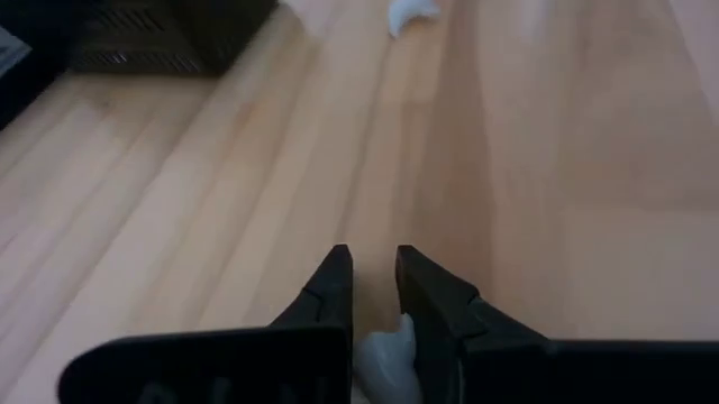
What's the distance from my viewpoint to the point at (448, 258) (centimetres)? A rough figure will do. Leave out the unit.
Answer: 10
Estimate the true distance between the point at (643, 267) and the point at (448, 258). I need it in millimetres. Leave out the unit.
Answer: 49
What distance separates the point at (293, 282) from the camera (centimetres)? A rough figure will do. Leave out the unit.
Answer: 11
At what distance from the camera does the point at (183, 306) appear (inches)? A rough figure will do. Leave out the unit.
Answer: 5
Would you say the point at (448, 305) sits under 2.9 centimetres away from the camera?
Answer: No
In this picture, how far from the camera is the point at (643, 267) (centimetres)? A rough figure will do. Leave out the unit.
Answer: 9
